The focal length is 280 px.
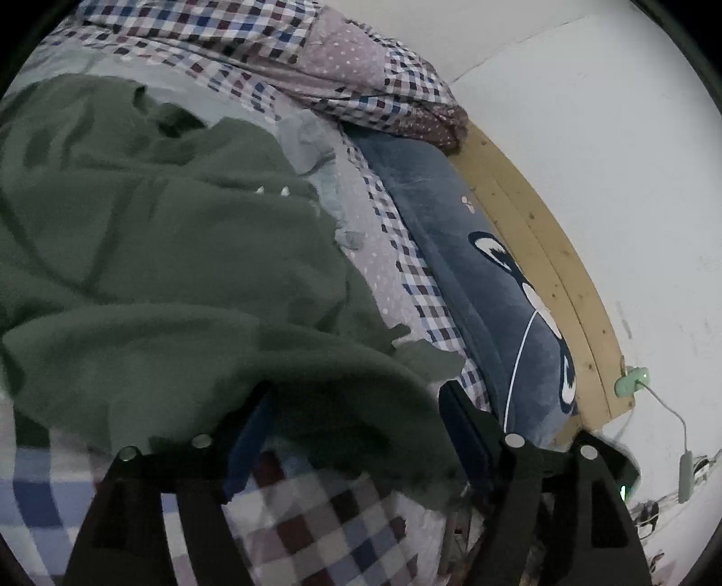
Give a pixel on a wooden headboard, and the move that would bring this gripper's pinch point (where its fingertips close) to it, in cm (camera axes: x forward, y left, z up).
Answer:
[542,239], offset (57.6, -58.9, 26.3)

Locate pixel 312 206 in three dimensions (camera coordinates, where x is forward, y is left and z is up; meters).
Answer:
(0.192, 0.031, 0.078)

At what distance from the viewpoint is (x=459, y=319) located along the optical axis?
1.736ft

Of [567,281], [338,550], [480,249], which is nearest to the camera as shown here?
[338,550]

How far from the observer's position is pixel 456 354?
17.20 inches

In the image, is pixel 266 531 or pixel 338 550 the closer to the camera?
pixel 266 531

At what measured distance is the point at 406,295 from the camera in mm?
481

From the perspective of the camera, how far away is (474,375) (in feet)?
1.544

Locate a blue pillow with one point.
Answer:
(497, 293)

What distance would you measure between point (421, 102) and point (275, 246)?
2.524 ft

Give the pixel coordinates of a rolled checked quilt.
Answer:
(316, 59)

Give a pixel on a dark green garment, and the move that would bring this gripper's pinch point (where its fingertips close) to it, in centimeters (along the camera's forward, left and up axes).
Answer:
(181, 271), offset (2.0, 11.0, 6.1)

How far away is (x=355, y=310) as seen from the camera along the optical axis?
291mm

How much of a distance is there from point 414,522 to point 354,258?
0.339 meters

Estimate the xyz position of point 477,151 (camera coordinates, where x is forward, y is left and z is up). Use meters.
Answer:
(0.848, -0.465, 0.609)

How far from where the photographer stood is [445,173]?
28.57 inches

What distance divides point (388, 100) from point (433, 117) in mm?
182

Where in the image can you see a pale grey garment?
[312,144]

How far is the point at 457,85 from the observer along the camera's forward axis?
944 millimetres

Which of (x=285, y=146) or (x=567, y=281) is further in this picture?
(x=567, y=281)

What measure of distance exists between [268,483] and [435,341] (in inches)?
14.90

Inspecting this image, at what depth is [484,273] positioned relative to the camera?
0.531 metres
